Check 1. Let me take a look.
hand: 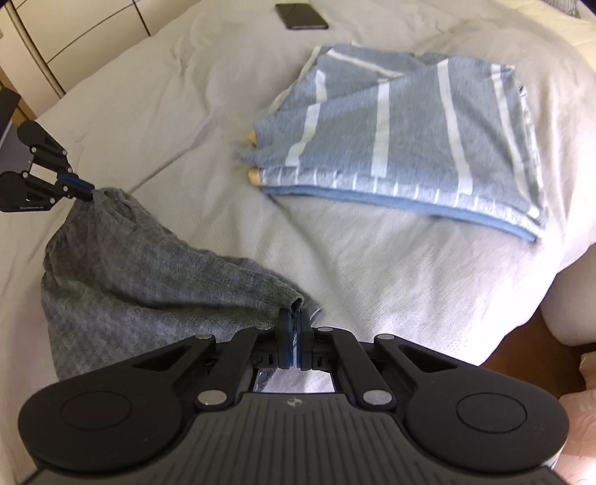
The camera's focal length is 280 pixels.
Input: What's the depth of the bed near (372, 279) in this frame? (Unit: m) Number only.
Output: 0.211
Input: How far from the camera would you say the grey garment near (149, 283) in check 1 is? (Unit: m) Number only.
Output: 0.214
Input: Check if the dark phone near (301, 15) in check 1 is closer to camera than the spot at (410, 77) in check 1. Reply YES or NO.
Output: NO.
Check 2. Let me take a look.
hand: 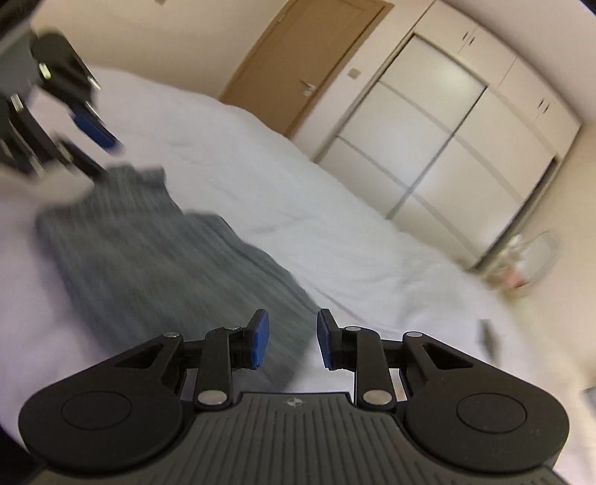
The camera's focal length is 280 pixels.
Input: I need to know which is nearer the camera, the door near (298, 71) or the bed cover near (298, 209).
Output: bed cover
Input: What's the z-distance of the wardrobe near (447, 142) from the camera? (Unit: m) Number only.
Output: 1.902
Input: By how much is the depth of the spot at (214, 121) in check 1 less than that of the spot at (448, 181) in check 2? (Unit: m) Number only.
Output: 1.603
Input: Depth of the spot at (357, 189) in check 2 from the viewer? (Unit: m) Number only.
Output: 2.259
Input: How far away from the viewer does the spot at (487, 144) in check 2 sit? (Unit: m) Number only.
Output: 1.779
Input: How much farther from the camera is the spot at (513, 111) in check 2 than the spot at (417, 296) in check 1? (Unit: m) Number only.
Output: 1.393
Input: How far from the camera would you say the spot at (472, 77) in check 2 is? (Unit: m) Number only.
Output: 1.637
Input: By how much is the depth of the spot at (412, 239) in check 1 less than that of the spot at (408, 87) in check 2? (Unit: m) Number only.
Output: 1.649
